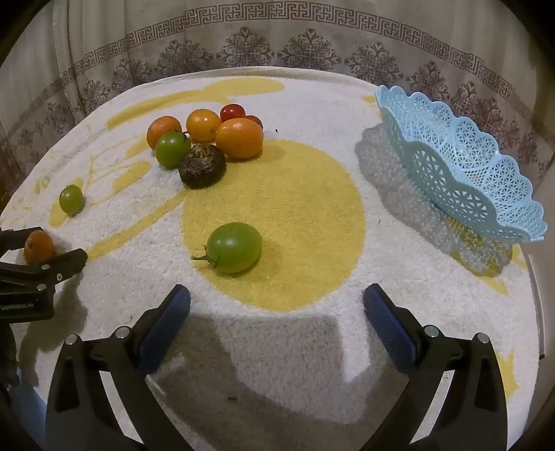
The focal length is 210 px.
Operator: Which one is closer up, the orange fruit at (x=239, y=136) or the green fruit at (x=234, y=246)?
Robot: the green fruit
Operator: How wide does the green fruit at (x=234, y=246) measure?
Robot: 2.6 cm
